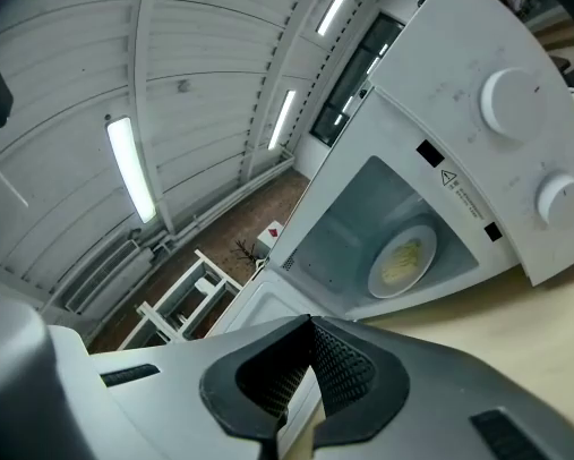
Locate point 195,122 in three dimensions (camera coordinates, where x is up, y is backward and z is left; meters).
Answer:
(1.324, -1.857, 1.184)

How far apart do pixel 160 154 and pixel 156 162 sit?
0.337 ft

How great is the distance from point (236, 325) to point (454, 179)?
362mm

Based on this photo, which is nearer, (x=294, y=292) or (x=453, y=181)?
(x=453, y=181)

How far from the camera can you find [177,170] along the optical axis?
209.2 centimetres

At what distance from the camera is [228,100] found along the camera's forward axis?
200.9 centimetres

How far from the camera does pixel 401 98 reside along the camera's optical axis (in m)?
0.075

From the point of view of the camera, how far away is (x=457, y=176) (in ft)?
0.326

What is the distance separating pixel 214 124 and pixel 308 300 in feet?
8.644

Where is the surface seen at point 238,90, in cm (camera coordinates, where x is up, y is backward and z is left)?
(194.9, -200.5, 73.9)

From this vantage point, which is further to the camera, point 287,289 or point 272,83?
point 272,83

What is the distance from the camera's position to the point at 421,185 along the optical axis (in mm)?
124

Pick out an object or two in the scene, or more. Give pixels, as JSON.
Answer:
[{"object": "plate", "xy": [403, 262]}]

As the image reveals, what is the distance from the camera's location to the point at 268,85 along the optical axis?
225.5 centimetres

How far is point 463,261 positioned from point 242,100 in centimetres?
301.3

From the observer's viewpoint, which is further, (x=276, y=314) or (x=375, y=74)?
(x=276, y=314)

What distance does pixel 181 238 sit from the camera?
2.418 meters

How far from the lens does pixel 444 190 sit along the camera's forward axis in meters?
0.114
